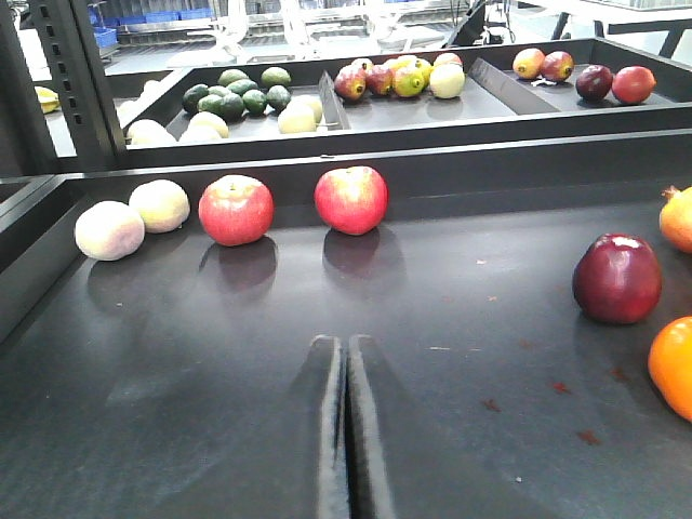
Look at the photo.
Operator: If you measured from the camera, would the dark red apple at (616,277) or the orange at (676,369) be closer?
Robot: The orange
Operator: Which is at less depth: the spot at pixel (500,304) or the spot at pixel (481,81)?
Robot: The spot at pixel (500,304)
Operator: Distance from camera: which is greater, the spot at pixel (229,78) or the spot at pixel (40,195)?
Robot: The spot at pixel (229,78)
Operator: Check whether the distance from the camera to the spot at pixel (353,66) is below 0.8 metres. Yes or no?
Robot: No
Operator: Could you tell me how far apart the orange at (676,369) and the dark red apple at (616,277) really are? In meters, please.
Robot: 0.107 metres
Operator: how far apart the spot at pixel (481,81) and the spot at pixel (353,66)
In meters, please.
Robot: 0.352 metres
